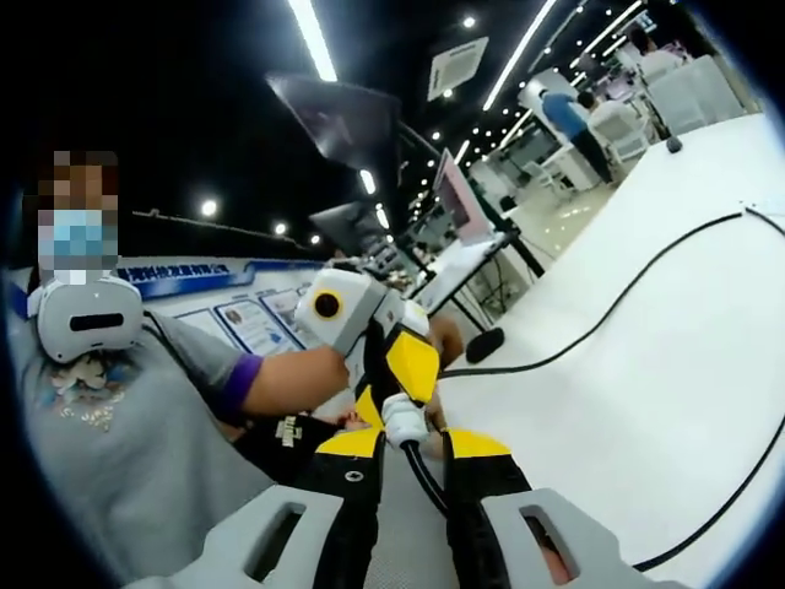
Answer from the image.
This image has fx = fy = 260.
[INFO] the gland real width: 20 mm
